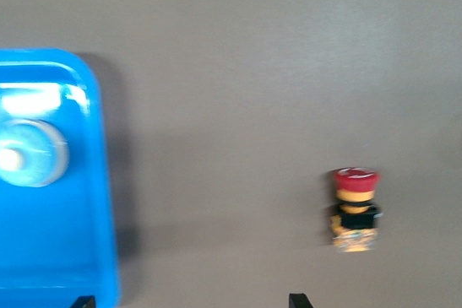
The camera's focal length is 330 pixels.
Input: If the red push button at 355,209 started tipping sideways toward the blue-and-white bell, which side of the red push button at 355,209, left or right as the camera sees it, would need a brace?
A. left
B. right
Output: A
Input: Is the blue-and-white bell closer to the image's right edge than to its left edge?
A. no
B. yes
Output: A
Input: Suppose the robot wants the red push button at 355,209 to leave its view as fast as possible. Should it rotate the camera right or left?
A. right
B. left
Output: B
